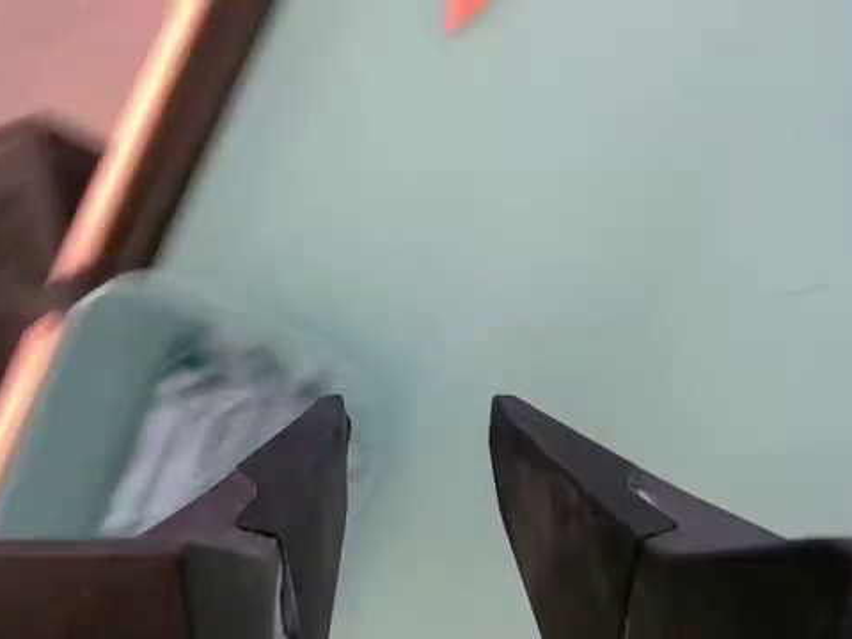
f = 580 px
Robot, is the teal tray near (78, 409) under 20 cm from your finger tips? yes
